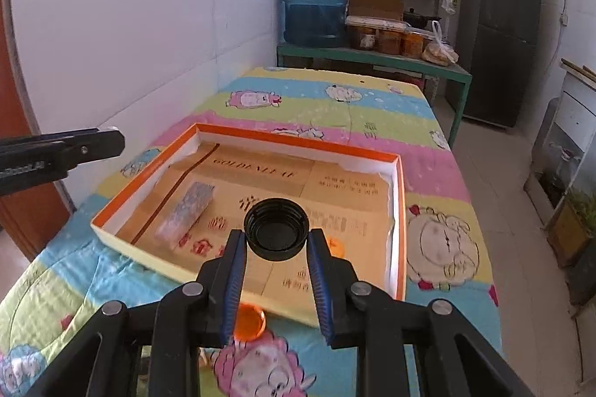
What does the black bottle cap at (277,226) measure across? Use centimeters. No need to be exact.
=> 3 cm or so.
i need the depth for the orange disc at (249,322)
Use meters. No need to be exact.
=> Close to 0.19 m.
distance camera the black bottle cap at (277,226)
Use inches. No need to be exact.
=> Maybe 5 in.
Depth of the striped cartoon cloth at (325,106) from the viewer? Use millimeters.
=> The striped cartoon cloth at (325,106) sits about 528 mm away.
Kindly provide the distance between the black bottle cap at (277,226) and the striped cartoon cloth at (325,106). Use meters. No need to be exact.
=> Looks like 0.43 m.
